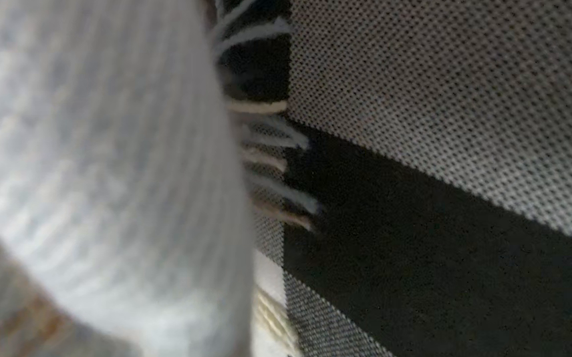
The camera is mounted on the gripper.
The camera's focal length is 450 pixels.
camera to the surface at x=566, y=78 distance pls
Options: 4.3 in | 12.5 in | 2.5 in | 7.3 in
4.3 in

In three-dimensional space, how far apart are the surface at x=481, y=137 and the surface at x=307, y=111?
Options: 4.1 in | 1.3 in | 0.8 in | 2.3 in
2.3 in

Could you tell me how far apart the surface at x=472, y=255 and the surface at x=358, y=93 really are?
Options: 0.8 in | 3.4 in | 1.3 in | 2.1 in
2.1 in

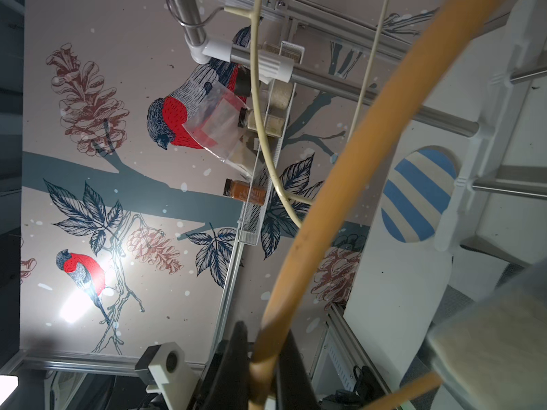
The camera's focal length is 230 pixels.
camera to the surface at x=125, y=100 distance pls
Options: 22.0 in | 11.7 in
22.0 in

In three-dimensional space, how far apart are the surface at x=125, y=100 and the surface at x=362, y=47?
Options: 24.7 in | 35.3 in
24.7 in

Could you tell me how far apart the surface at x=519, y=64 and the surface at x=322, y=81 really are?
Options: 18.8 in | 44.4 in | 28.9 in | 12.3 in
12.3 in

